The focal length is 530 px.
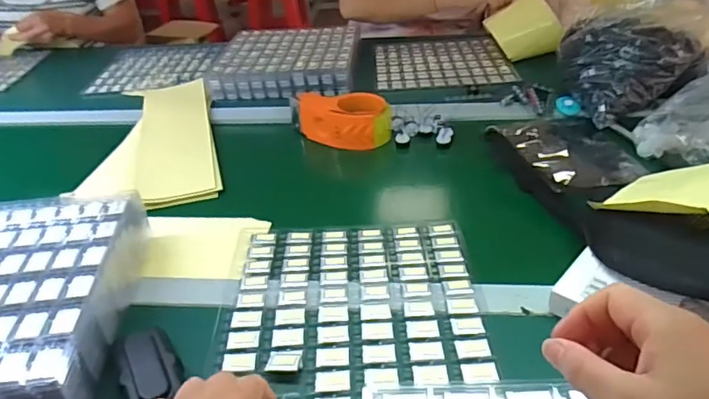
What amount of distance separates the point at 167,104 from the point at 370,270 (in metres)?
0.570

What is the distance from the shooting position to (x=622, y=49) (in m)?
0.781

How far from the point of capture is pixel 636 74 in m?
0.793

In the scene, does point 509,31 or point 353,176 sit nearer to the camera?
point 353,176

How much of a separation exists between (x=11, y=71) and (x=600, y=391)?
1299mm

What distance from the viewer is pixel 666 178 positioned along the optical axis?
0.577 metres

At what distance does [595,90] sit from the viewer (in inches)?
31.70

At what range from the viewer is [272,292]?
0.554 meters

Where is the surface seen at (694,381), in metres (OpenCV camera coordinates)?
(0.152, 0.081, 0.237)

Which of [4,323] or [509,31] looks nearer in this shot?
[4,323]

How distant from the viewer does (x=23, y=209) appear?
0.591 meters

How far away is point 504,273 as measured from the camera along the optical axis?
27.97 inches

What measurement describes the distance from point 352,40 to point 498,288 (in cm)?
65.8

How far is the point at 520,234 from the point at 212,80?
601mm

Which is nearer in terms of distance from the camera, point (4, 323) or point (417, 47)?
point (4, 323)

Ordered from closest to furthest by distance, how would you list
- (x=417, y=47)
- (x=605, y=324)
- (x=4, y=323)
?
(x=605, y=324), (x=4, y=323), (x=417, y=47)

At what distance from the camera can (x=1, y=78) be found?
112.6 centimetres

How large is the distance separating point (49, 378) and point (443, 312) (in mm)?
342

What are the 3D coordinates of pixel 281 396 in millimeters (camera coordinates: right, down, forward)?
(-62, 168, 451)

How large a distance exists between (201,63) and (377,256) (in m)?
0.733

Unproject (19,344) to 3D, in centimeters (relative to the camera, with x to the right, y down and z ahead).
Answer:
(-27.1, 11.7, 42.9)

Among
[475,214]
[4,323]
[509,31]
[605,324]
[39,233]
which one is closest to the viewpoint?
[605,324]

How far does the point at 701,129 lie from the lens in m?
0.716
